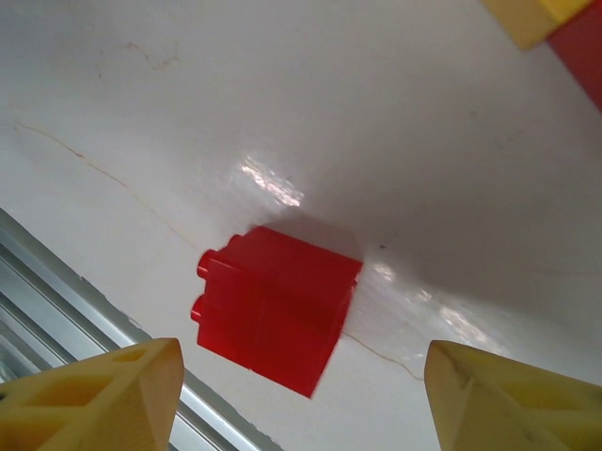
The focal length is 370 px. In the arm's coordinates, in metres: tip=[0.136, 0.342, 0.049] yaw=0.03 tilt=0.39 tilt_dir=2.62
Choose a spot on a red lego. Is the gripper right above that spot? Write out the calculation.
Red lego: at (274, 315)
Going straight down, the gripper lands at: (309, 348)
Offset right in the image ≈ -0.010 m
Offset up in the image ≈ 0.007 m
Image right, in the arm's axes = (cos(yaw), sin(yaw)) = (cos(0.03), sin(0.03)) = (1.000, 0.030)
Image up, in the arm's axes = (-sin(yaw), cos(yaw)) = (-0.030, 1.000)
Move = offset right × image right + offset up × image up = -0.010 × (1.000, 0.030) + 0.007 × (-0.030, 1.000) = (-0.010, 0.007) m
New position = tip + move = (0.136, 0.342) + (-0.010, 0.007) = (0.126, 0.349) m
Length of the move = √((-0.010)² + 0.007²) = 0.012 m
Lined up (within 0.02 m)? 0.012 < 0.02, so yes
